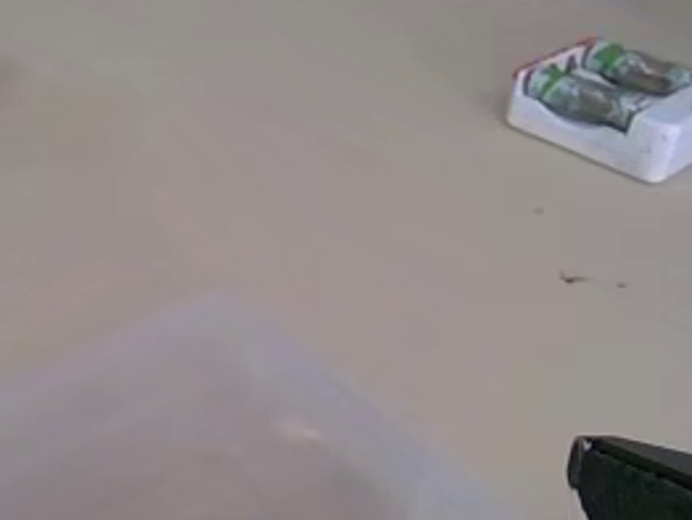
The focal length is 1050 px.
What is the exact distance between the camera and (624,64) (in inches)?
19.88

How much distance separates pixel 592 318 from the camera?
38.0cm

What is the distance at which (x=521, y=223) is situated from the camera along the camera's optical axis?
0.433 m

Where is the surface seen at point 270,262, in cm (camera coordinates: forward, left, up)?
(38.5, 2.8, -0.1)

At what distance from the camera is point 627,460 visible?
99 millimetres

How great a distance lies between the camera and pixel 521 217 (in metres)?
0.437

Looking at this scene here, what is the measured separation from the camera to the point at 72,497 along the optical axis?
0.907 feet

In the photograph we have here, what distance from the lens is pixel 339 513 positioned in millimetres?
284

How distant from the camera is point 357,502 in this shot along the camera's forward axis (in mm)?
288

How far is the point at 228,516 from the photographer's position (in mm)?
278
